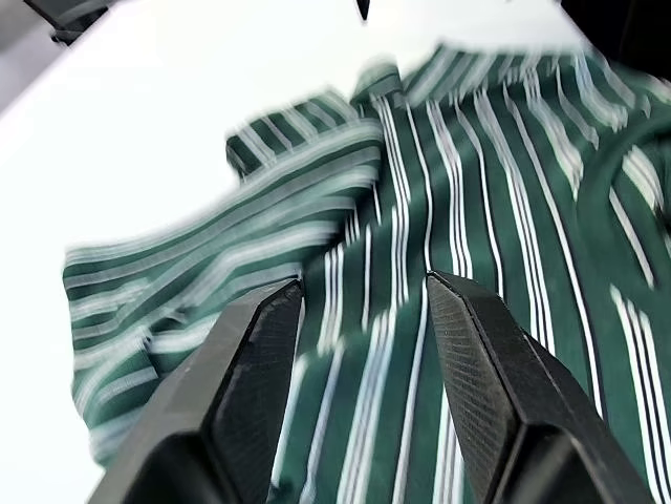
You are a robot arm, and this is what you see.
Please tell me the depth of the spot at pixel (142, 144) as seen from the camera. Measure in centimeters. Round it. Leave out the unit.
33
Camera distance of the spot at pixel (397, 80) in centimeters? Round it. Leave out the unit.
28
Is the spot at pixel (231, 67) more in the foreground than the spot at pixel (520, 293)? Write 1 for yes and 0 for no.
0
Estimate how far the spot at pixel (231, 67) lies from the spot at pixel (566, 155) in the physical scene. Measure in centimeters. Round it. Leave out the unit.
36
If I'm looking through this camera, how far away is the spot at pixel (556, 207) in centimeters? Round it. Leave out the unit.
19
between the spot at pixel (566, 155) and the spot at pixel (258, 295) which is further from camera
spot at pixel (566, 155)
